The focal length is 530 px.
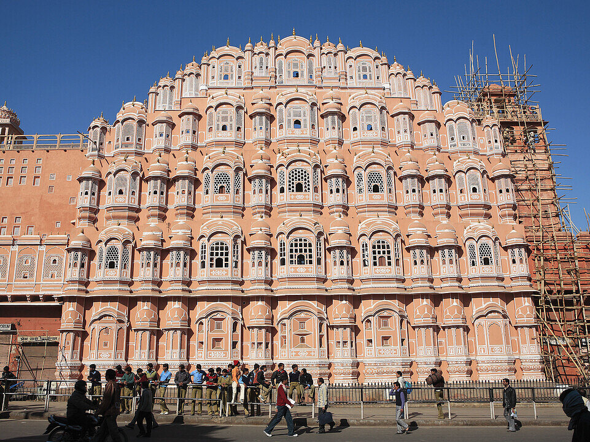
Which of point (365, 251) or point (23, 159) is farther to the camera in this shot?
point (23, 159)

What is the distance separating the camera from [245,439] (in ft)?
52.5

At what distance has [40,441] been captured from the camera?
1520 cm

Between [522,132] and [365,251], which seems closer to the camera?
[365,251]

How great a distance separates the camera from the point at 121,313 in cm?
3324

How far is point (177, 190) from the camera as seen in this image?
118 ft

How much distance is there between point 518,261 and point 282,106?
766 inches

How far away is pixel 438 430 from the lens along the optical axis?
745 inches

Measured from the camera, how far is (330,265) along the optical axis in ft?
114

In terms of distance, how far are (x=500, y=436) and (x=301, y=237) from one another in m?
19.6

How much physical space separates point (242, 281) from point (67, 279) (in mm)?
11187

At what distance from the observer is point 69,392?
89.3 feet

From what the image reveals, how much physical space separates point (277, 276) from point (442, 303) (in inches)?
422

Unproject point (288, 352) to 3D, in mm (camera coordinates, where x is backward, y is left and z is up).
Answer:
(-32656, 382, -8095)

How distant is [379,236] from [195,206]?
497 inches

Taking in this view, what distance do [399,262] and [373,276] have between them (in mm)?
2133

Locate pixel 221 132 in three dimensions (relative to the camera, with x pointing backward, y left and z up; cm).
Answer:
(-3796, 529, 639)

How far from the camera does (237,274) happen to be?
3412 cm

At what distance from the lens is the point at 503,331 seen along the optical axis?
33603mm

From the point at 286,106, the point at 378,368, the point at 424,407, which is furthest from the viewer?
the point at 286,106

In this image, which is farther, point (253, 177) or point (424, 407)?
point (253, 177)

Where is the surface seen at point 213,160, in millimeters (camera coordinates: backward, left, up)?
(-36419, 5589, 4190)

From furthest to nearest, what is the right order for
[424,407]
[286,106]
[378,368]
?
1. [286,106]
2. [378,368]
3. [424,407]
